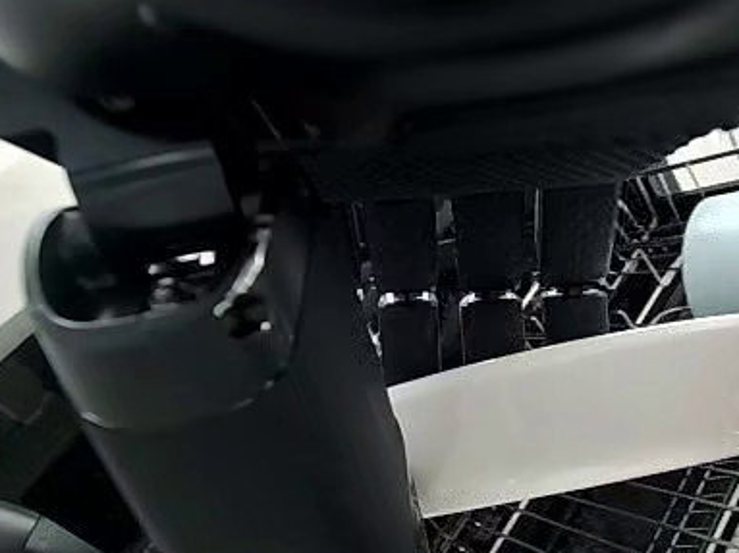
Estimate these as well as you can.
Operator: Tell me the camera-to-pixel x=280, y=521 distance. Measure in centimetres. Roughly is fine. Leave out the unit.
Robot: 6
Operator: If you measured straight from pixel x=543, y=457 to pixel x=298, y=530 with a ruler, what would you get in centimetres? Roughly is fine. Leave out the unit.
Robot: 7
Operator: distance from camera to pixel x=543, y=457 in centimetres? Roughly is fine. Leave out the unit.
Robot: 11
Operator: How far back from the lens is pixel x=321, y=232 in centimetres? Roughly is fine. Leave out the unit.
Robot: 7
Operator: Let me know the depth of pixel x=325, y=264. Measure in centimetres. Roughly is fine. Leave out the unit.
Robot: 6
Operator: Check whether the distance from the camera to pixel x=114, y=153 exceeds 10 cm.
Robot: No
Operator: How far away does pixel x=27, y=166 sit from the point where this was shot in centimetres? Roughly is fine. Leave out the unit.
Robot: 23
